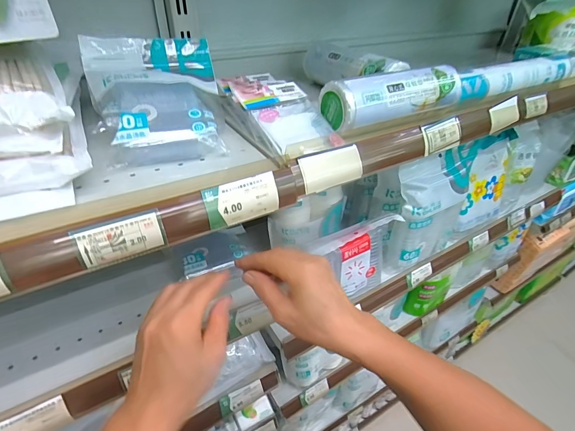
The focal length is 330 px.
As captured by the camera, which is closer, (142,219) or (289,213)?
(142,219)

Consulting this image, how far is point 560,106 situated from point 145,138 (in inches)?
33.75

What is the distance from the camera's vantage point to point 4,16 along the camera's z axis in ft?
0.847

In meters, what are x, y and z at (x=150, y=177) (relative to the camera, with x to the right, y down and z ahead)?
(-0.130, -0.036, 0.311)

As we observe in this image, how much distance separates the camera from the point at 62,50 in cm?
42.4

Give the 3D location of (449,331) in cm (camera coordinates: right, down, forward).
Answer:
(55.7, 40.0, 113.1)

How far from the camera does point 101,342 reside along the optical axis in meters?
0.394

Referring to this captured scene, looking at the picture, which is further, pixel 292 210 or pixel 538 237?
pixel 538 237

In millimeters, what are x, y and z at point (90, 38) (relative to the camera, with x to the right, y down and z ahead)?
(-212, -190, 354)

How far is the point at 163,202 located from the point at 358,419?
1.202m

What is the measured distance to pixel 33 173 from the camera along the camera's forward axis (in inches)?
9.85

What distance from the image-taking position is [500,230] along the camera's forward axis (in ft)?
2.604

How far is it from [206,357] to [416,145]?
342 mm

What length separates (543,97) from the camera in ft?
1.662

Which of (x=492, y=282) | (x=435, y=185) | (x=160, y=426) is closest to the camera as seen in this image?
(x=160, y=426)

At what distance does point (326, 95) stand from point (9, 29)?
28.8 centimetres

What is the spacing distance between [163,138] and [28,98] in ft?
0.334

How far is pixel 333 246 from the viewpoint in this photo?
19.24 inches

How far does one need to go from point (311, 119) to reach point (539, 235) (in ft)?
3.336

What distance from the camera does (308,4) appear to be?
53.6 centimetres

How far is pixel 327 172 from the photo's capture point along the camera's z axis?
343mm

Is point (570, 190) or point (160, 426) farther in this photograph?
point (570, 190)

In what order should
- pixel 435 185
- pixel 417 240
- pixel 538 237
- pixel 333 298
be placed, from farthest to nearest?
pixel 538 237
pixel 417 240
pixel 435 185
pixel 333 298
